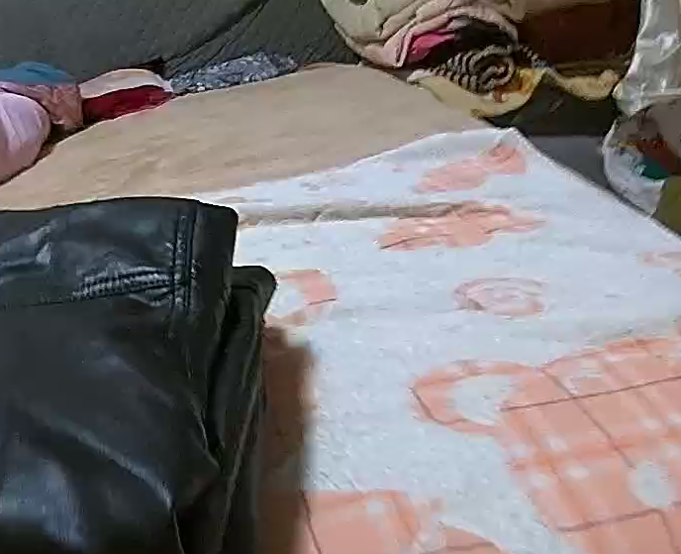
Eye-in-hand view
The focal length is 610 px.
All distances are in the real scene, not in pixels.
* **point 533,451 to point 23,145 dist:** 50 inches
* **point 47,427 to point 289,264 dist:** 12 inches
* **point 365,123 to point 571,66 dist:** 36 inches
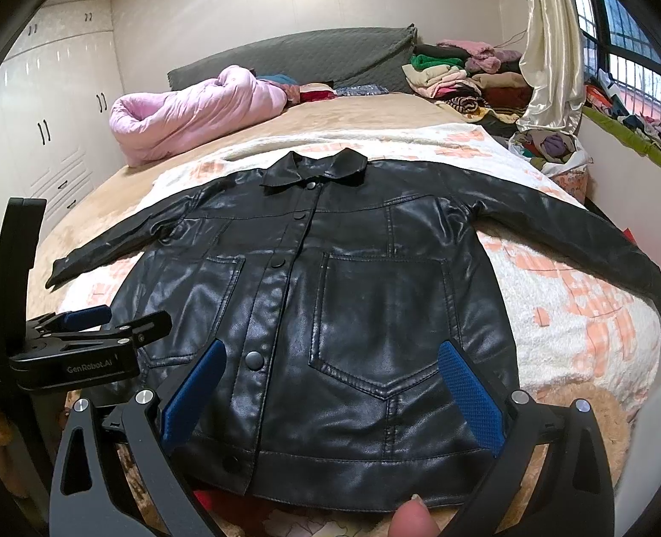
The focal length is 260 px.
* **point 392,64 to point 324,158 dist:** 68 inches
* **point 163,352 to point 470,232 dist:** 14 inches
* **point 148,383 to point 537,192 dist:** 22 inches
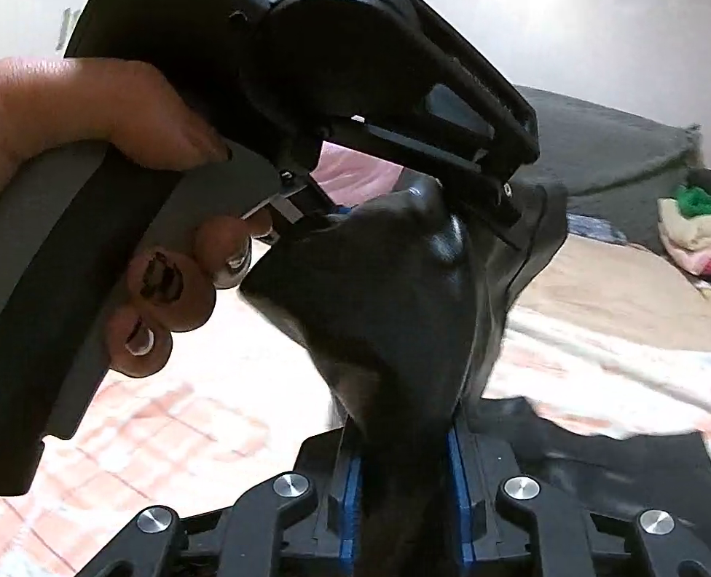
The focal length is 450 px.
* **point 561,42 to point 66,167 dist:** 93 inches
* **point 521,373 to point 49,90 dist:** 20 inches
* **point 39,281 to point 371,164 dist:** 42 inches
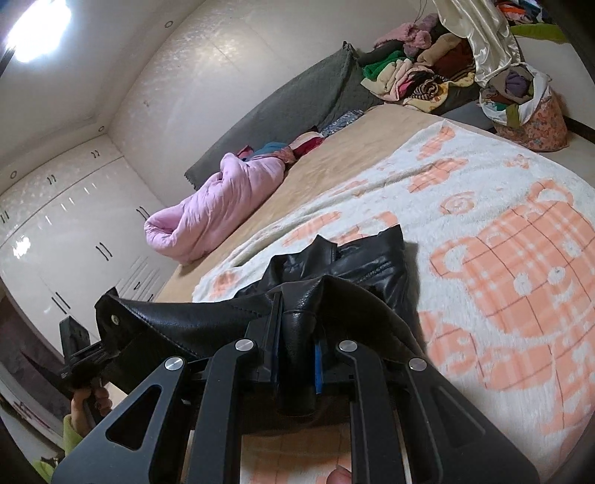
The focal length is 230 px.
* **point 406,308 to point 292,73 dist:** 88 inches
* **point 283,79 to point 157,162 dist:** 73 inches
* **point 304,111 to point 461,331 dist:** 79 inches
